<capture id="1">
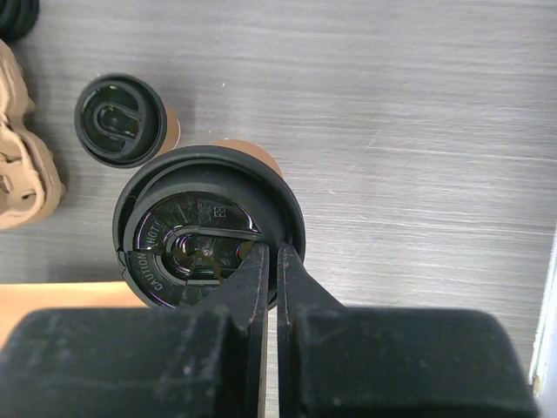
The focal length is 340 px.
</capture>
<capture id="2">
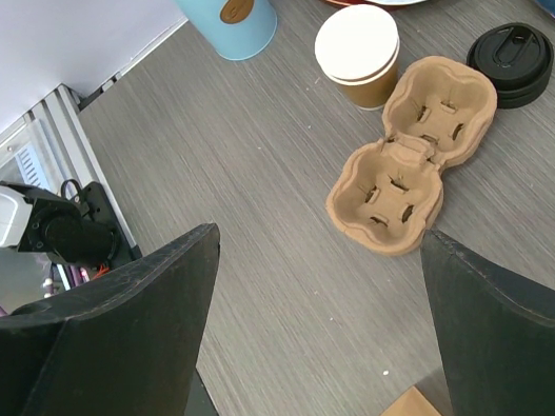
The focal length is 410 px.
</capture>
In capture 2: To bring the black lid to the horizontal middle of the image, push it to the left.
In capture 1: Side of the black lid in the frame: left.
